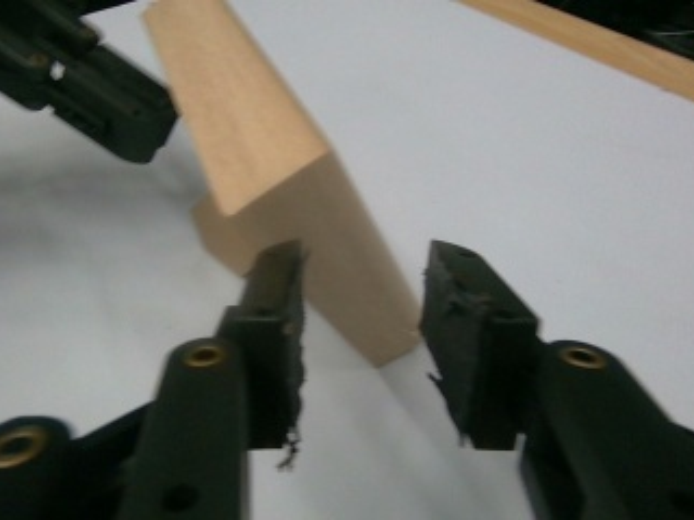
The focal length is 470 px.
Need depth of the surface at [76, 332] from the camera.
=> Approximately 8 inches.
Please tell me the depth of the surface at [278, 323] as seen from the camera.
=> Approximately 3 inches.
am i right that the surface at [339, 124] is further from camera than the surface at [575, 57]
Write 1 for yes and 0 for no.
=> 0
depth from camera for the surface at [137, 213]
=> Approximately 10 inches.
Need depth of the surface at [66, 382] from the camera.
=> Approximately 8 inches.
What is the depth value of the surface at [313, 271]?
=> Approximately 5 inches.
